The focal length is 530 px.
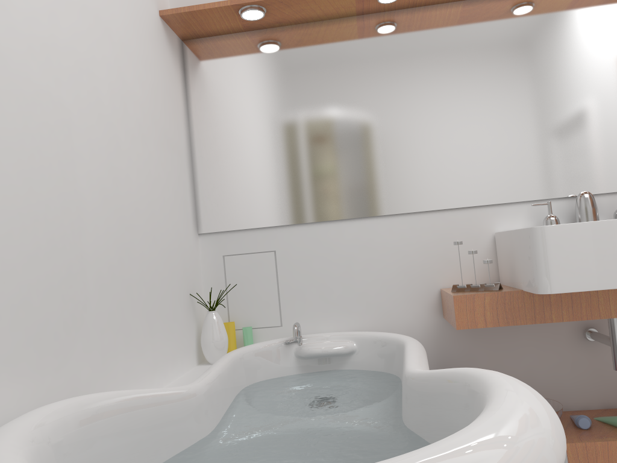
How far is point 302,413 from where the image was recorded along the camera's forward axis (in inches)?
63.1

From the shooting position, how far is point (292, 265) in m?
2.35

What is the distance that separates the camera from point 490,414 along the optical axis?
29.3 inches

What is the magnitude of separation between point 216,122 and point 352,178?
0.67 metres

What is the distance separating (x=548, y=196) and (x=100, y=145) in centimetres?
174

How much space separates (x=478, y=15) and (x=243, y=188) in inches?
49.4

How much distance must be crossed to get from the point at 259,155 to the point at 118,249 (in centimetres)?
92

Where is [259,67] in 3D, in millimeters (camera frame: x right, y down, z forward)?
(-217, -731, 2389)

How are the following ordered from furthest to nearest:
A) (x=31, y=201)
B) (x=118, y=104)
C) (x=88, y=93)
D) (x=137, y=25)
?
(x=137, y=25)
(x=118, y=104)
(x=88, y=93)
(x=31, y=201)

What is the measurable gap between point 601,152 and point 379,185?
916 mm

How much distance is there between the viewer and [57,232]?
1320 mm

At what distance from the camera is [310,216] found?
234 centimetres

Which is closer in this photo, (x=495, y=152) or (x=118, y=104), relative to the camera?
(x=118, y=104)

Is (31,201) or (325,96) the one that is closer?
(31,201)

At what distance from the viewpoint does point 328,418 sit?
1.54 meters

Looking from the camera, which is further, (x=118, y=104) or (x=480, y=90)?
(x=480, y=90)

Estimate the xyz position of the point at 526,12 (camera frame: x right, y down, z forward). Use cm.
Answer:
(92, -93, 226)

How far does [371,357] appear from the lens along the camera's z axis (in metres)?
2.10

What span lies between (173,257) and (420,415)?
3.81ft

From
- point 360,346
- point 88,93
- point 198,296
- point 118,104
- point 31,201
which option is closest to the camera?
point 31,201

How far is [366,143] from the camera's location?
2320 millimetres

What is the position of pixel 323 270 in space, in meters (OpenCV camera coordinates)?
(0.06, 0.17, 2.33)

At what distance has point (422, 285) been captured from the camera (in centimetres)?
228
